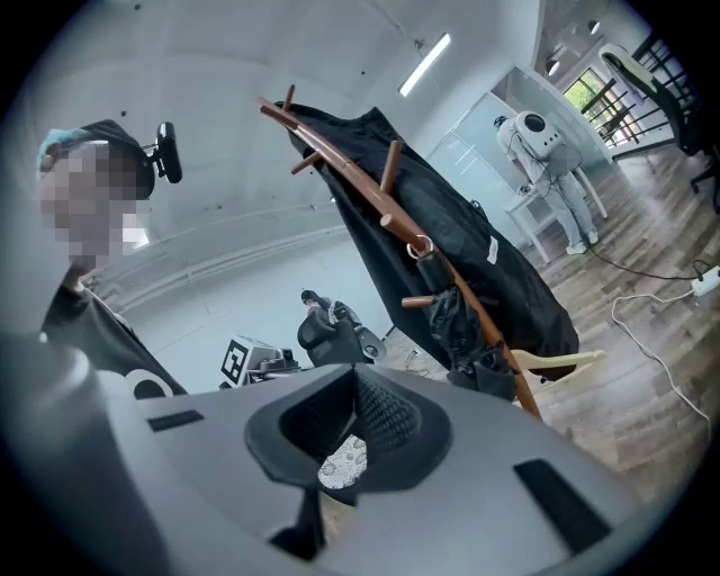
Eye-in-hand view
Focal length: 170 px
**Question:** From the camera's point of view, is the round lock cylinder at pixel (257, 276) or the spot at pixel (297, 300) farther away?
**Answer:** No round lock cylinder visible

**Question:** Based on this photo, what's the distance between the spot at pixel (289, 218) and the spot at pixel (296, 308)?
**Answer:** 1.88m

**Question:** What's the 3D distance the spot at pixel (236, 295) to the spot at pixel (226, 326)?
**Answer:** 0.57m

